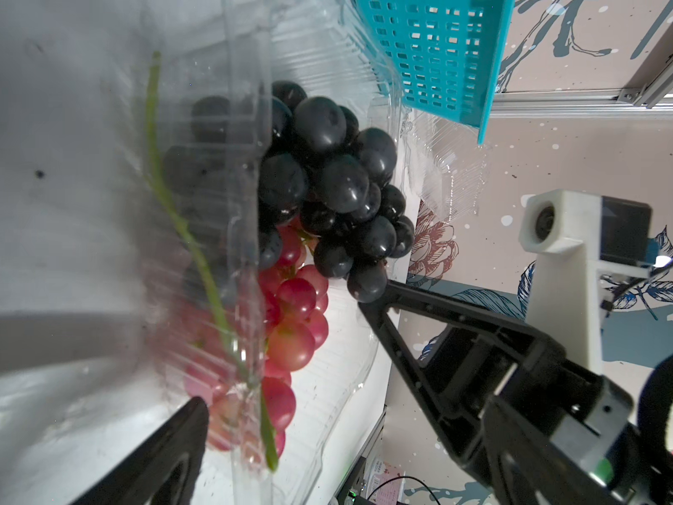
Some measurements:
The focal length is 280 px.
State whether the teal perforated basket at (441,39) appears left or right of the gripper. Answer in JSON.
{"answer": "right"}
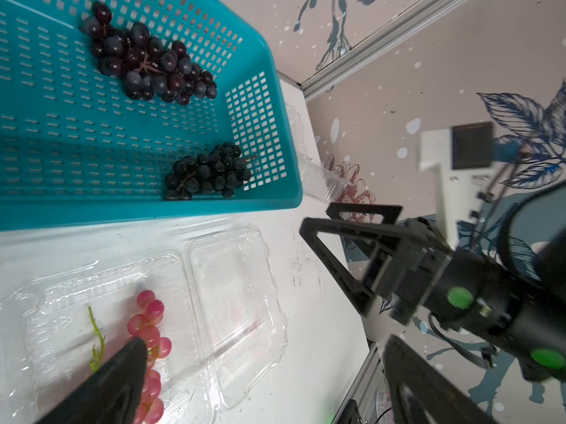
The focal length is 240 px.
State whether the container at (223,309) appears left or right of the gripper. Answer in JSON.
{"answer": "left"}
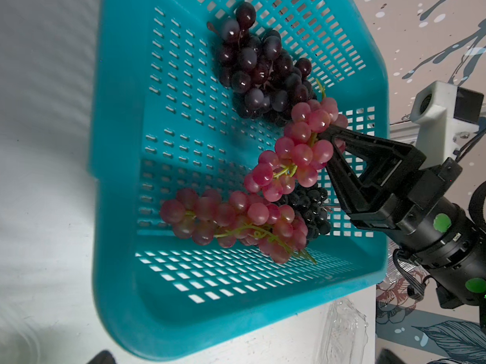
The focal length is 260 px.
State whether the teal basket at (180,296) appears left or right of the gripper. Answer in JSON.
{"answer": "left"}
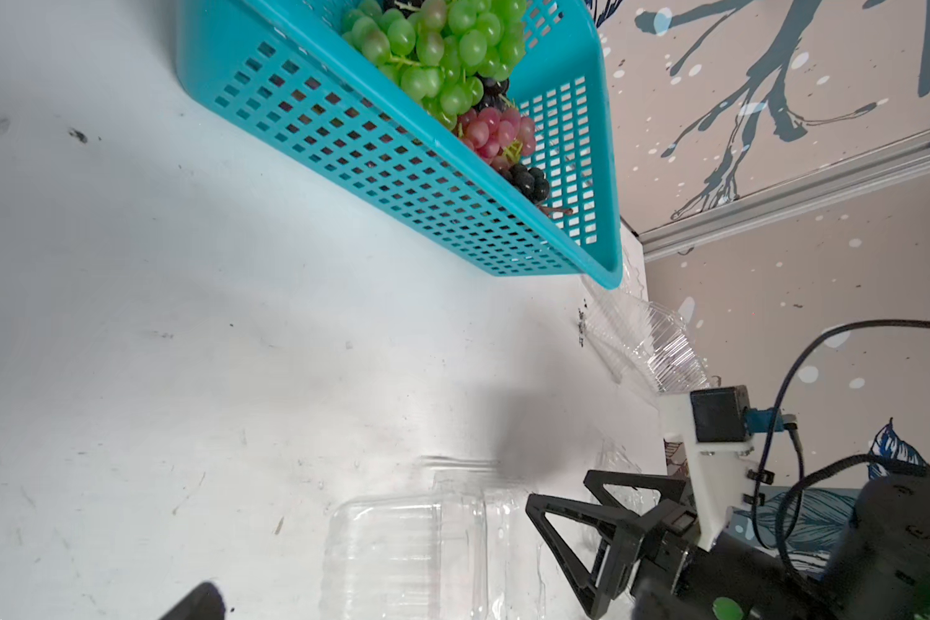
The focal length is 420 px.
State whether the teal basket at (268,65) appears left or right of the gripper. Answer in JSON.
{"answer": "left"}
